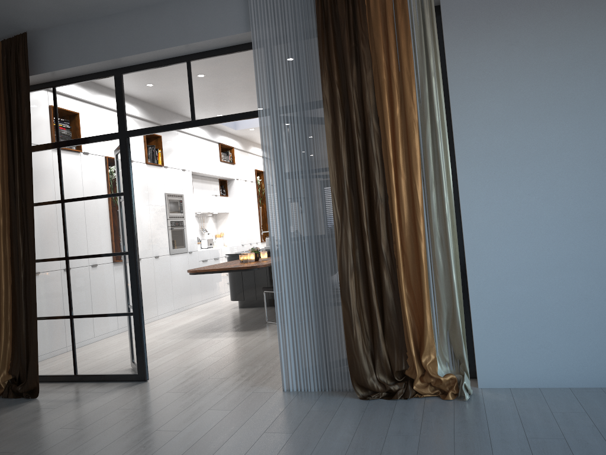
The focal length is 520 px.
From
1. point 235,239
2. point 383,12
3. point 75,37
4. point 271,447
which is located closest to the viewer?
point 271,447

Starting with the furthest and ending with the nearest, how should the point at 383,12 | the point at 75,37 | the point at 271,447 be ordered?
the point at 75,37 > the point at 383,12 > the point at 271,447

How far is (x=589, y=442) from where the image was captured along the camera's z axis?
2583 mm

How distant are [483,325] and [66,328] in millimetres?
3543

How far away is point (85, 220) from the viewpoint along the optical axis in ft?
15.3

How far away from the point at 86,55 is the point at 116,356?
2.58 m

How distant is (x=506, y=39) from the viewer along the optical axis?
350cm

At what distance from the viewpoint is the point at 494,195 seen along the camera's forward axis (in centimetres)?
351

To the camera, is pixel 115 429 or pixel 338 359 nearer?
pixel 115 429

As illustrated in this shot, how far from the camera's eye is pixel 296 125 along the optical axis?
384 centimetres

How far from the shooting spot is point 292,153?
12.6 ft

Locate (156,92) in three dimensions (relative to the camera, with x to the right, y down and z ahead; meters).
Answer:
(-1.25, -1.03, 4.46)

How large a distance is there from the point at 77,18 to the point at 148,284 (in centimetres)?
439

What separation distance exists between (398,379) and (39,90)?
3990 millimetres

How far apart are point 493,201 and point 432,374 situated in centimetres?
121

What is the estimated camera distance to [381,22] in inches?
144

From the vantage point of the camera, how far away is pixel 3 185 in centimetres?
452

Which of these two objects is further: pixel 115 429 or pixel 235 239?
pixel 235 239

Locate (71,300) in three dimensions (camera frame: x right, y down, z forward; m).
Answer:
(-2.06, 0.78, 4.68)

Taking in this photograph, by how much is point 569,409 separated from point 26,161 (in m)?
4.37

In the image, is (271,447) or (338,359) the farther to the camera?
(338,359)

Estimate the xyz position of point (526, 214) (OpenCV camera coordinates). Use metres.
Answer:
(1.48, 0.01, 3.46)

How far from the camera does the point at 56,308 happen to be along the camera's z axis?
473 centimetres
